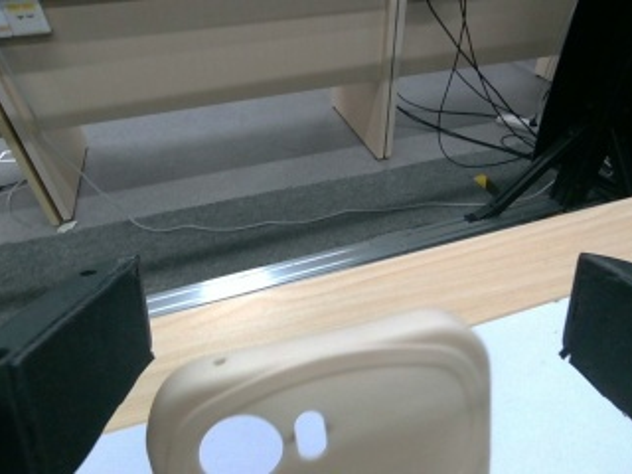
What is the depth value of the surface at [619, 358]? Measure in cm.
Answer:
7.7 centimeters.
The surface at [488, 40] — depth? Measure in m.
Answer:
1.509 meters.
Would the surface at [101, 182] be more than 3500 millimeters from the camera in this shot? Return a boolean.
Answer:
False
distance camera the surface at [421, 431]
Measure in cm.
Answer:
10.2 centimeters.
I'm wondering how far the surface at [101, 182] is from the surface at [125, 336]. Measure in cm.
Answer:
180.0 centimeters.
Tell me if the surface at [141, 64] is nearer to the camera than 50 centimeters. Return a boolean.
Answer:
False
